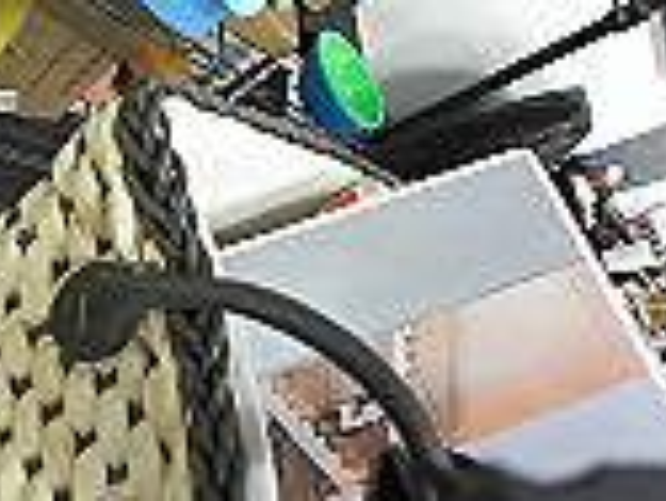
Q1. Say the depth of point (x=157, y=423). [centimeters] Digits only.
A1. 14.3

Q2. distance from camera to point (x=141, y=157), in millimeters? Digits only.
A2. 153

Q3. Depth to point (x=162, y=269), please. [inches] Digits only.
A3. 5.4

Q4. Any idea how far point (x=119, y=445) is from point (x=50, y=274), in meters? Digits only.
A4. 0.068

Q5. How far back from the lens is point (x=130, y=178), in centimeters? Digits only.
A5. 15.4

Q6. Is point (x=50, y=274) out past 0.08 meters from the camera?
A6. yes

